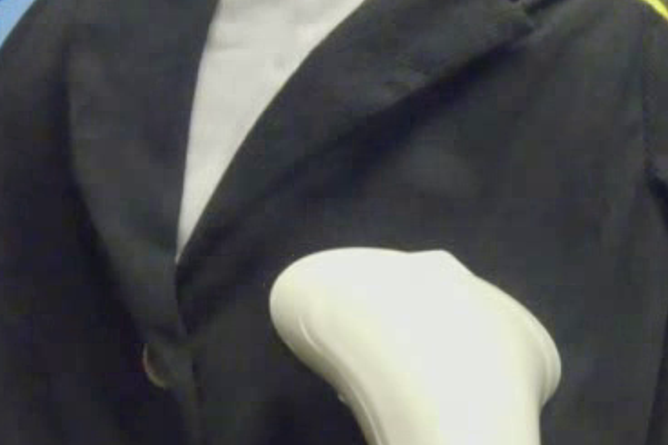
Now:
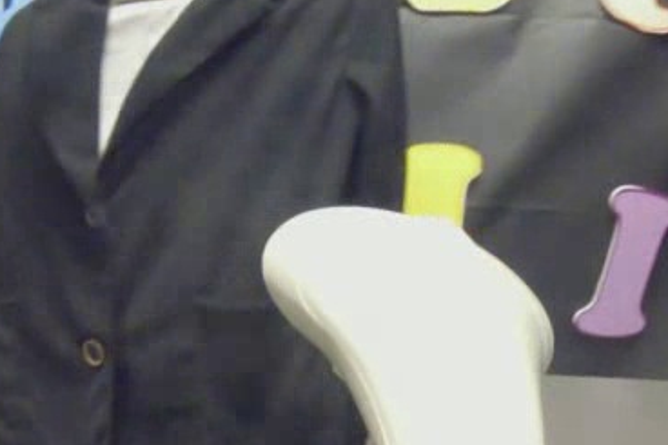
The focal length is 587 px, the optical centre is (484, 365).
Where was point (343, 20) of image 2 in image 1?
[631, 82]
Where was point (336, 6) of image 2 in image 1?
[620, 55]
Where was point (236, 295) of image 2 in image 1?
out of view
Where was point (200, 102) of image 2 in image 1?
[407, 161]
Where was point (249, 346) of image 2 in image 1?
out of view
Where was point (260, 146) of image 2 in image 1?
[531, 274]
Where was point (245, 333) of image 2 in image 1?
out of view
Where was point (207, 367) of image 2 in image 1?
out of view
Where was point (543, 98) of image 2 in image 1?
out of view
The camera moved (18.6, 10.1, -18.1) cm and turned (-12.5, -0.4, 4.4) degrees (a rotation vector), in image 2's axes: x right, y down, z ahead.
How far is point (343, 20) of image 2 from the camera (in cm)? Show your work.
In image 1: (631, 82)
Lens distortion: too large to triangulate
Estimated depth ≈ 40.7 cm
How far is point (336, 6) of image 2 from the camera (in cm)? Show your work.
In image 1: (620, 55)
Lens distortion: too large to triangulate
Estimated depth ≈ 40.2 cm
